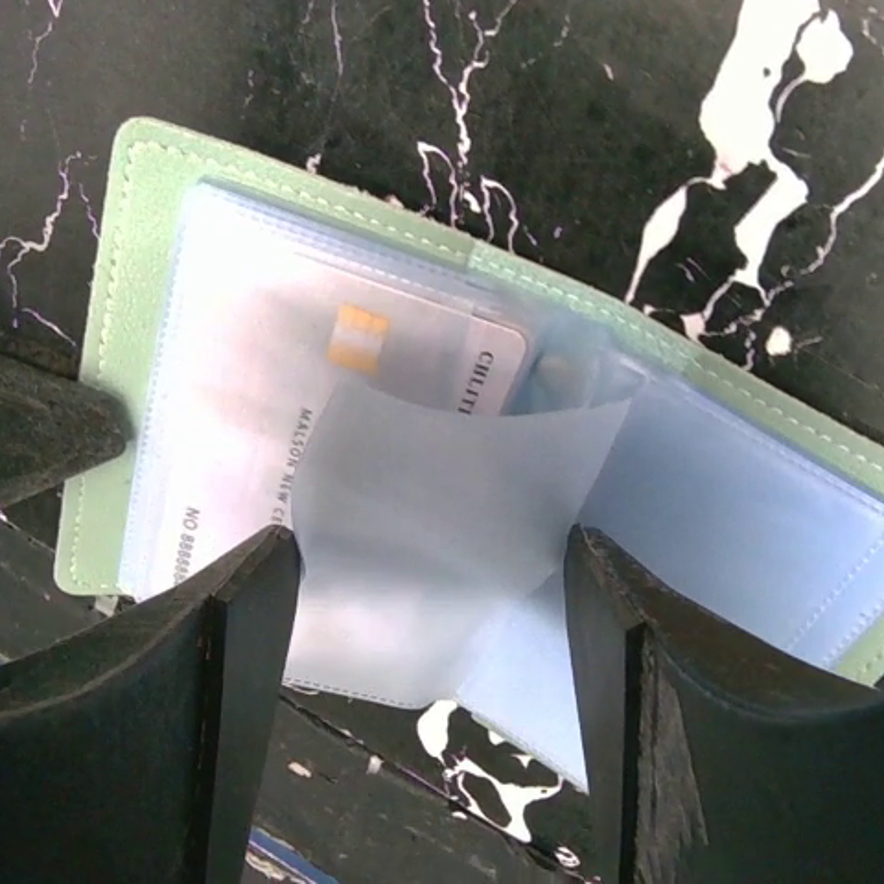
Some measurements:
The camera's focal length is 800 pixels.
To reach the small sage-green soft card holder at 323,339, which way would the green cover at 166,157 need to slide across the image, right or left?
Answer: Right.
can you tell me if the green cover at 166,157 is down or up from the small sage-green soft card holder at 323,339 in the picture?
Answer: Up.
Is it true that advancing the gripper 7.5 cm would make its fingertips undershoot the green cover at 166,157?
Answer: No.
